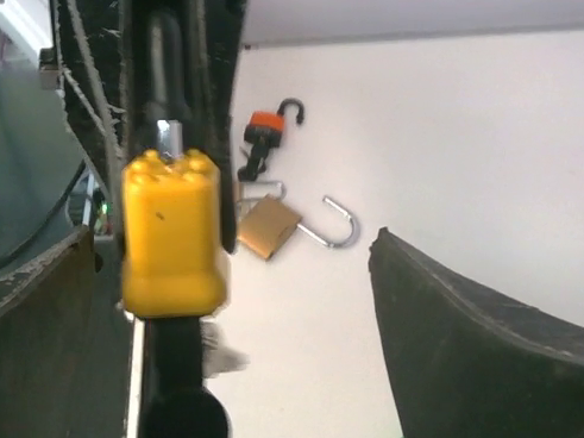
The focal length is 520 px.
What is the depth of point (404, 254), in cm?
12.1
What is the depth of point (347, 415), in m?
0.475
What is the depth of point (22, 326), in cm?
9.3
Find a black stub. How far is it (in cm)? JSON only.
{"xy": [186, 424], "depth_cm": 12.0}
